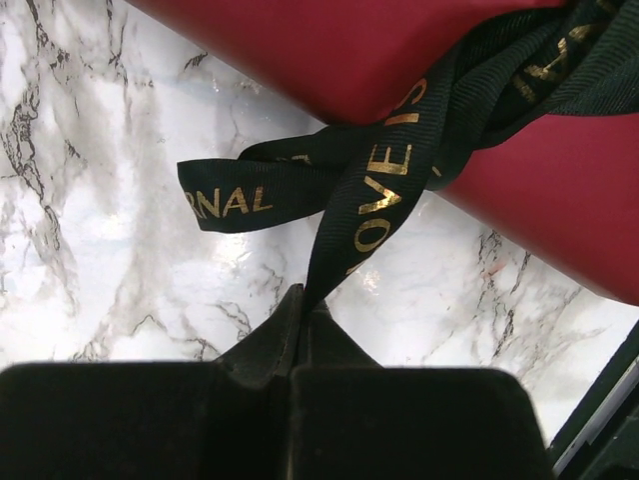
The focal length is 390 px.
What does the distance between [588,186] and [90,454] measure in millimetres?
135

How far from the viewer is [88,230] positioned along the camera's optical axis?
0.174 m

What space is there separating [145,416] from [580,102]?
0.113m

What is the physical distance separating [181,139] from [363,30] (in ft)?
0.312

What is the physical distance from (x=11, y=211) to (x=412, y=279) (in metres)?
0.184

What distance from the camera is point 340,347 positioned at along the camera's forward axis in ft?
0.285

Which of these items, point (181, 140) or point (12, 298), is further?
point (12, 298)

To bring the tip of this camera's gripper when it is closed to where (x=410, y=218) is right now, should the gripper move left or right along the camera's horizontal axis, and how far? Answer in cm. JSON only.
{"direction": "right", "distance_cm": 4.7}

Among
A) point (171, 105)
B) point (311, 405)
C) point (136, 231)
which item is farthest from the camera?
point (136, 231)

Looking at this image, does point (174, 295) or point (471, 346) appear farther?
point (471, 346)

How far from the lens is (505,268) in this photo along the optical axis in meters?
0.190

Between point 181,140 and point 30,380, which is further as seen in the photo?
point 181,140

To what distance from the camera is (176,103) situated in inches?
6.03

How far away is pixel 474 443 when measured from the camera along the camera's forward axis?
1.17 inches

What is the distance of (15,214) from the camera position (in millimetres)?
169

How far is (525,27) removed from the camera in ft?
0.275

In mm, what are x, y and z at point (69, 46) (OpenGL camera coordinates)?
(-94, 73, -143)

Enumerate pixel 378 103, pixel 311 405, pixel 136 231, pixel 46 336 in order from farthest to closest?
pixel 46 336 → pixel 136 231 → pixel 378 103 → pixel 311 405

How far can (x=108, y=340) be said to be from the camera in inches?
7.83

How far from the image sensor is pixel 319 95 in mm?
106

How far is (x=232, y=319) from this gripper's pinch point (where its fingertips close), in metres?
0.064

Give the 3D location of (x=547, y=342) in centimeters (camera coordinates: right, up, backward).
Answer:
(12.3, -5.3, -21.1)

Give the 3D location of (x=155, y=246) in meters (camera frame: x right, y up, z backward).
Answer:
(-0.076, -0.001, -0.178)

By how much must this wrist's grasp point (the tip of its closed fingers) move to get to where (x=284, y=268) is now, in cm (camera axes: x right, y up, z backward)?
(-1.2, 0.8, -3.6)

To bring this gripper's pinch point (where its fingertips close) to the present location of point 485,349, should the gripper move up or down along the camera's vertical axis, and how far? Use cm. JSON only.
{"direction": "down", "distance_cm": 3.8}

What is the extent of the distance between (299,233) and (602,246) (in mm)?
116

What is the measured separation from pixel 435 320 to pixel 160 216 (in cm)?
14.3
